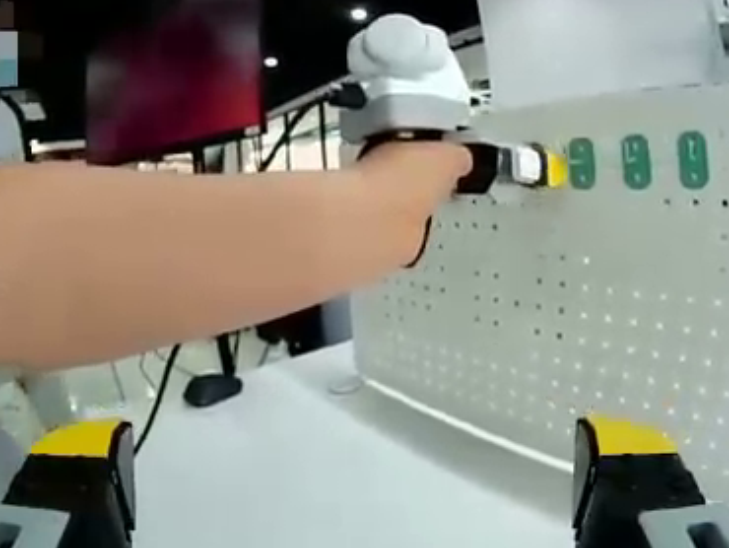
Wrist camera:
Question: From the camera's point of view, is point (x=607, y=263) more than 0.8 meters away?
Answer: no

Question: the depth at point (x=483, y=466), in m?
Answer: 0.414 meters.

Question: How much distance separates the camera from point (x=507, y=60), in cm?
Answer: The camera is 255.3 centimeters from point (x=507, y=60).

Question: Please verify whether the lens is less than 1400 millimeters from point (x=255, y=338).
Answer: no

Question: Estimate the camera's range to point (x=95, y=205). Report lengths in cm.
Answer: Maybe 13.3 centimeters.

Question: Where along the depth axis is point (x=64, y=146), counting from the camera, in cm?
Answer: Point (x=64, y=146) sits about 495.2 centimeters away.

